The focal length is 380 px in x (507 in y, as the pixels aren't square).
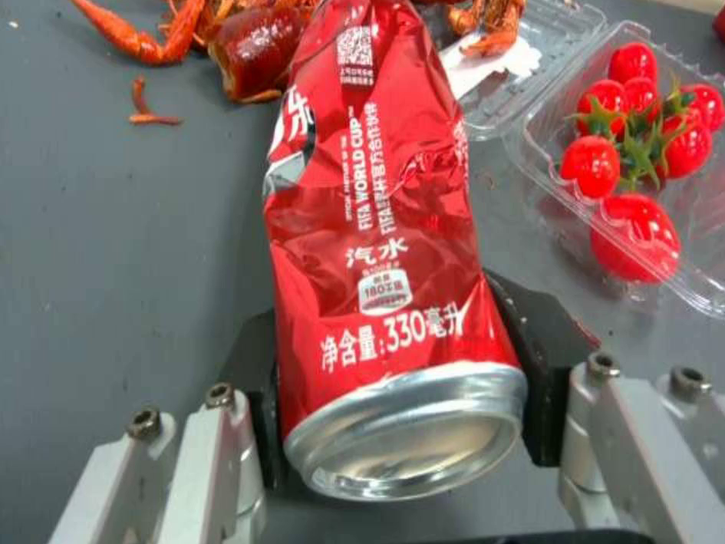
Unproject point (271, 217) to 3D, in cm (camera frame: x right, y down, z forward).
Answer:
(-2.5, -1.1, 10.4)

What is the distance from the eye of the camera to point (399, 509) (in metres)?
0.107

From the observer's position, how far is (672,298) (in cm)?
17.6

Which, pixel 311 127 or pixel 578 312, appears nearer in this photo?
pixel 311 127

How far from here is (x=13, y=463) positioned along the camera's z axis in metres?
0.094

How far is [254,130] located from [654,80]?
10.38 inches

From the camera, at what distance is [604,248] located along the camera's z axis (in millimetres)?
155

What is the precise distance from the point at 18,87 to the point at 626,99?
304 mm

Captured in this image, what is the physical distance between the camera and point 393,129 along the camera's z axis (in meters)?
0.107

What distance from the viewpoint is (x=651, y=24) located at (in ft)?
1.239

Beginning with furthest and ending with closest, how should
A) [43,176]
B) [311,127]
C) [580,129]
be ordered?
1. [580,129]
2. [43,176]
3. [311,127]

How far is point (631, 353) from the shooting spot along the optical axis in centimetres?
15.5

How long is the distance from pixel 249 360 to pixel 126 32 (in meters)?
0.151

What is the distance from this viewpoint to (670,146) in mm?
204

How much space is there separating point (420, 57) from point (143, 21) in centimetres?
16.5

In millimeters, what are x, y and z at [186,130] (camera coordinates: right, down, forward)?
(-78, -47, 164)

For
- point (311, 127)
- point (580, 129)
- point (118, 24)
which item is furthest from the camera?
point (580, 129)

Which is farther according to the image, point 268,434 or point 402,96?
point 402,96

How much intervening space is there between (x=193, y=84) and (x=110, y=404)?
0.402 ft

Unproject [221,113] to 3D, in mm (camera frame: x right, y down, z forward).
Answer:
(-66, -56, 174)

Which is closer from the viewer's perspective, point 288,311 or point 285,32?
point 288,311

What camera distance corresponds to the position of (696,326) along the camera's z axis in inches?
6.74

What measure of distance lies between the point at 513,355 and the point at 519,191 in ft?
0.361
